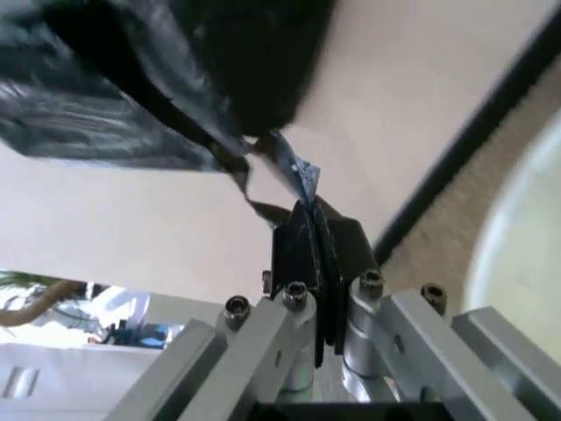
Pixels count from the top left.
The spot at (533, 64) sits 40.2 centimeters from the camera.
Looking through the camera, the bin located at (526, 254) is about 19.7 centimeters away.
The camera sees the spot at (102, 215) at a depth of 51.8 centimeters.
The depth of the spot at (425, 221) is 56.6 centimeters.
From the look of it, the spot at (288, 82) is 34.9 centimeters from the camera.
